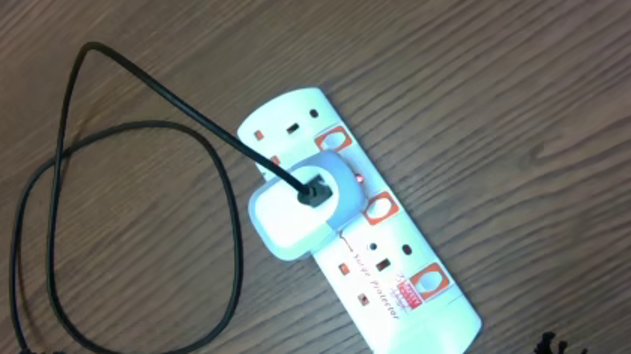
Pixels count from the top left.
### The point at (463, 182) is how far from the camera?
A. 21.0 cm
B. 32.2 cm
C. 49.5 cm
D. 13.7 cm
B

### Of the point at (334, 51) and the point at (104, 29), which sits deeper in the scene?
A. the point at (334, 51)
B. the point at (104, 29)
B

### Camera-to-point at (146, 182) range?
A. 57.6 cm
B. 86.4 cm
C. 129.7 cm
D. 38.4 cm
D

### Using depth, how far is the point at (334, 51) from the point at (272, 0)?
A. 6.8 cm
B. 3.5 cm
A

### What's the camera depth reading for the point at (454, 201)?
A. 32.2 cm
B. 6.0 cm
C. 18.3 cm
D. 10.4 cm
A

